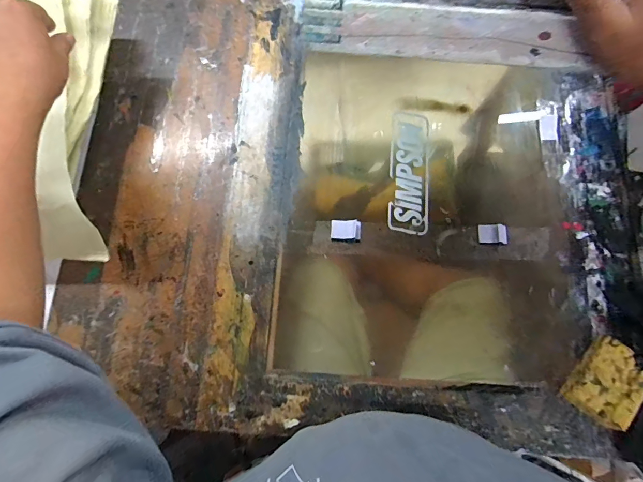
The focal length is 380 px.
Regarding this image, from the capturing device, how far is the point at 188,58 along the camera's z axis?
611mm

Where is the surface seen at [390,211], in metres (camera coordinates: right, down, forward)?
(0.102, -0.044, 0.564)

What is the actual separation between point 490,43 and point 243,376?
0.461 metres

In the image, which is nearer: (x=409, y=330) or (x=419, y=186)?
(x=419, y=186)

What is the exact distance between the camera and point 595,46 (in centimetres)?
25.8

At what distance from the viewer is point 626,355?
0.487 m

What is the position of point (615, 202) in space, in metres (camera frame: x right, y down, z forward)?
(0.431, -0.056, 0.561)

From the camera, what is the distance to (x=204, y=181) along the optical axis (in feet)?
1.871

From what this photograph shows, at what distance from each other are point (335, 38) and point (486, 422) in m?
0.486

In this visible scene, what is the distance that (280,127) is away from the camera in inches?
23.26

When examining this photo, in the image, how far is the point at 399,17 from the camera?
26.2 centimetres

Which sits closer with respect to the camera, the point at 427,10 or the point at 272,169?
the point at 427,10

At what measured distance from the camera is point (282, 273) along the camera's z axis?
55.1cm

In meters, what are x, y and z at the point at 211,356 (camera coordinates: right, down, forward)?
(-0.148, 0.154, 0.515)

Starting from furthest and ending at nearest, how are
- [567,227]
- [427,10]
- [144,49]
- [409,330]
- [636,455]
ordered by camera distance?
[409,330] > [144,49] > [567,227] > [636,455] > [427,10]

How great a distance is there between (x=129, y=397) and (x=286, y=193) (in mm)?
344

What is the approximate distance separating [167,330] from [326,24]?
433 mm

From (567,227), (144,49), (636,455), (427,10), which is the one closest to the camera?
(427,10)

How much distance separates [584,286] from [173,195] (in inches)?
23.93

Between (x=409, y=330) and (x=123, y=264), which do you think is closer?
(x=123, y=264)

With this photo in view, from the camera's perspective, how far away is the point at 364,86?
111.8cm

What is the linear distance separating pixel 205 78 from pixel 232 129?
0.102m

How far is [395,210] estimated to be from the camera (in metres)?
0.565
